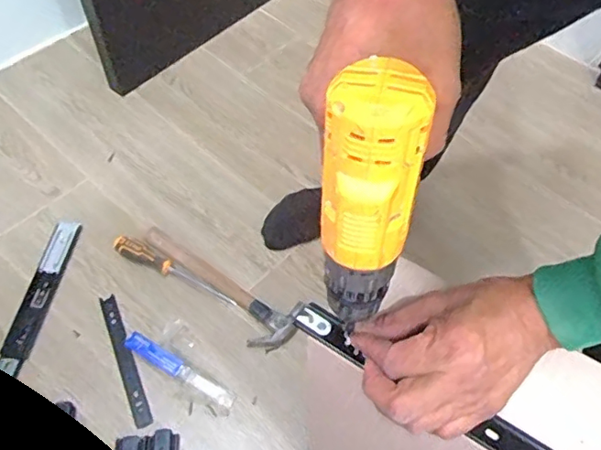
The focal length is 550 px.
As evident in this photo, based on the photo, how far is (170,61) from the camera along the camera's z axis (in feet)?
4.07

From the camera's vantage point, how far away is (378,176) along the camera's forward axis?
0.877 feet

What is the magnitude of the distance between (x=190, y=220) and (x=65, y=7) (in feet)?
2.28

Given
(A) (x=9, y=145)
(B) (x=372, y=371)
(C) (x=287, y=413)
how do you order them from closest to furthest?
(B) (x=372, y=371) < (C) (x=287, y=413) < (A) (x=9, y=145)

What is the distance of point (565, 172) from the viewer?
108.2 centimetres

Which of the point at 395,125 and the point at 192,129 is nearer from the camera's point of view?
the point at 395,125

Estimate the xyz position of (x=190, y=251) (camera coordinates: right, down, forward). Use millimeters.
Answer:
(-190, 45, 944)

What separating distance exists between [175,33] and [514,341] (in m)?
1.07

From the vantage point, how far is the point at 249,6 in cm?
131.3

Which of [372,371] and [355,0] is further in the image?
[372,371]

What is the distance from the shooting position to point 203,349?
32.94 inches

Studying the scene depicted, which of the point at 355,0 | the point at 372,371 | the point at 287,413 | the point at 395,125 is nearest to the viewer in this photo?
the point at 395,125

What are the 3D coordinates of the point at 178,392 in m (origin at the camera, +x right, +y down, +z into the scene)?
(-0.178, 0.244, 0.795)

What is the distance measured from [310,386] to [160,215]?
0.41m

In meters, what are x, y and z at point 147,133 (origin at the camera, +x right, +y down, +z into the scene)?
(-0.310, -0.187, 1.112)

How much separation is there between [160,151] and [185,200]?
0.442 ft

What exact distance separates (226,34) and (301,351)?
79.2 cm

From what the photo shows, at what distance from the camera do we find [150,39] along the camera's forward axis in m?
1.18

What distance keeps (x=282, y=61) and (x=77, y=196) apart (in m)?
0.51

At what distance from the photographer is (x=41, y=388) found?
80.4cm

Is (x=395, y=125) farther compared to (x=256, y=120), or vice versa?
(x=256, y=120)

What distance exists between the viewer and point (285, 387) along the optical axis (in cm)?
81.9

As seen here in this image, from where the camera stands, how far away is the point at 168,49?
1.22 metres
